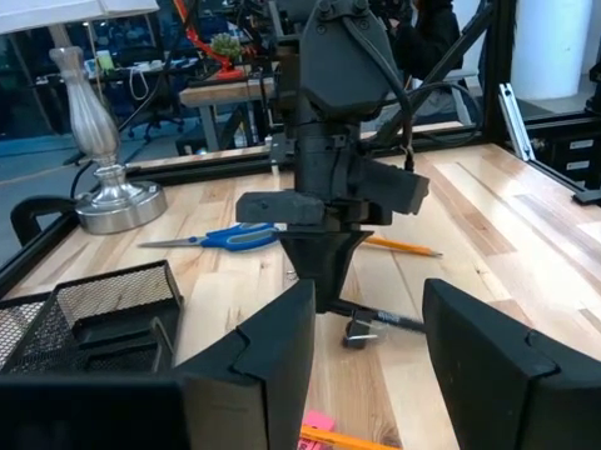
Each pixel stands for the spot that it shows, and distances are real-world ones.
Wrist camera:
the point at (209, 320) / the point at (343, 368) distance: 5.7 in.
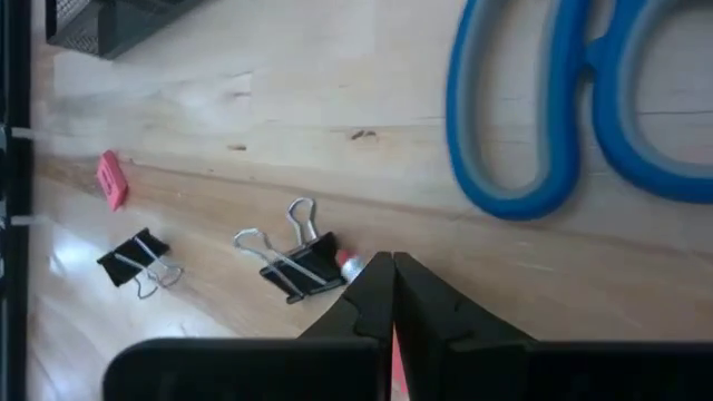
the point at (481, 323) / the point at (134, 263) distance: 8.3 in.
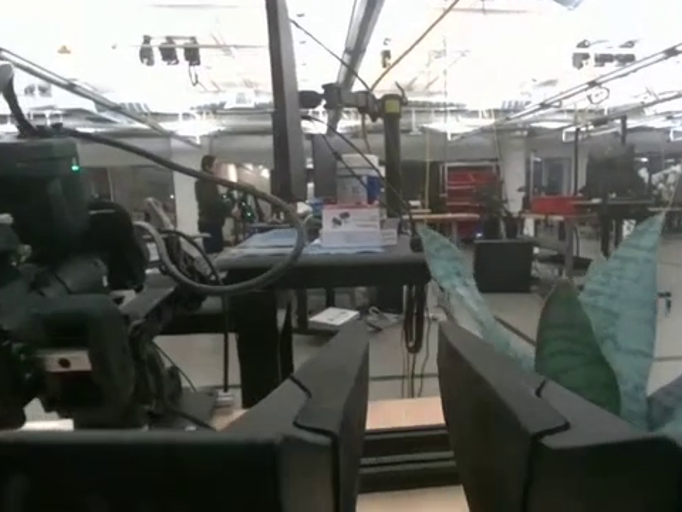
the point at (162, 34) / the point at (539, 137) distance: 143.5 in.
